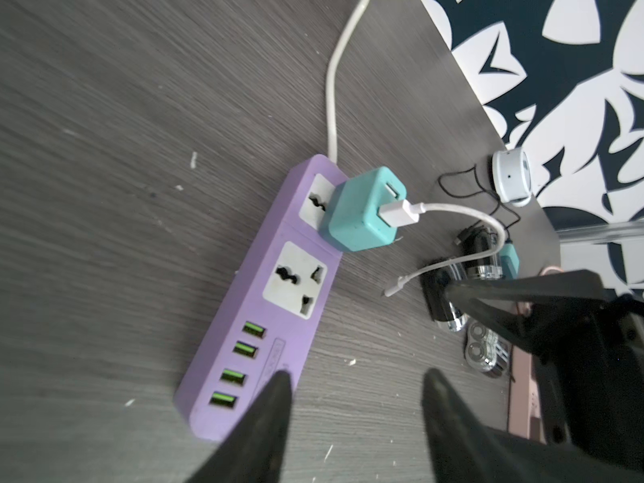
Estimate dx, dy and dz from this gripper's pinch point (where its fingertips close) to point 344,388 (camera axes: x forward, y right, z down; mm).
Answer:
(114, 7, 58)

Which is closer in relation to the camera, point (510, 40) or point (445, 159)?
point (445, 159)

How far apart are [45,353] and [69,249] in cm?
4.0

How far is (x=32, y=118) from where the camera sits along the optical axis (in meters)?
0.13

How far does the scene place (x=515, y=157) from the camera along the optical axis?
0.41m

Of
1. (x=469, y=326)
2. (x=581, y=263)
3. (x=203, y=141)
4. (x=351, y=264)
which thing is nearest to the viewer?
(x=203, y=141)

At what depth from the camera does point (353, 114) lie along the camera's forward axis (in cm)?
25.3

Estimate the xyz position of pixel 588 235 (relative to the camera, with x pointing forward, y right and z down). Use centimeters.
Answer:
(69.1, 76.6, -1.5)

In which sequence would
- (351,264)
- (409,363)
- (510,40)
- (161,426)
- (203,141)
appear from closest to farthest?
(161,426) → (203,141) → (351,264) → (409,363) → (510,40)

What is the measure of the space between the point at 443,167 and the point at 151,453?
368mm

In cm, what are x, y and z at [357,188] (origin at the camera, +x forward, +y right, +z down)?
(16.0, 2.2, -3.0)

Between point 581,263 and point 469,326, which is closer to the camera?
point 469,326

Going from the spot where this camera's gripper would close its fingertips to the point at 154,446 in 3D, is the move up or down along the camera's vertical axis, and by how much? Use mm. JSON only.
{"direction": "down", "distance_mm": 45}

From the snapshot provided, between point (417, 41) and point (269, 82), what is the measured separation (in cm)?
26.2

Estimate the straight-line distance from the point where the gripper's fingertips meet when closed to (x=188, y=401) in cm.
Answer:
8.3

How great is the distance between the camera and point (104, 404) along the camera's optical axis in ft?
0.44

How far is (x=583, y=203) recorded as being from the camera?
642mm

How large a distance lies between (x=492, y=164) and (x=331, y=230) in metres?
0.43

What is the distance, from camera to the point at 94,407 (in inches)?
5.24

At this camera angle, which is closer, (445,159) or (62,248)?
(62,248)

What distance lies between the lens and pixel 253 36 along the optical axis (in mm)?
199

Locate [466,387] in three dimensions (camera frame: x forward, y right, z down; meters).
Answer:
(0.313, 0.176, 0.165)

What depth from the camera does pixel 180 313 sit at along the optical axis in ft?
0.51

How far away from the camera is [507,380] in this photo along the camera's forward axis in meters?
0.38

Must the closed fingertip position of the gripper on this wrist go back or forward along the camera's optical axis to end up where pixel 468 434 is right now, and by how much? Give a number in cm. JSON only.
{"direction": "back", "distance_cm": 3.3}

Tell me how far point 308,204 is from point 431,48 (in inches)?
13.69

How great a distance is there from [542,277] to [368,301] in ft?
0.43
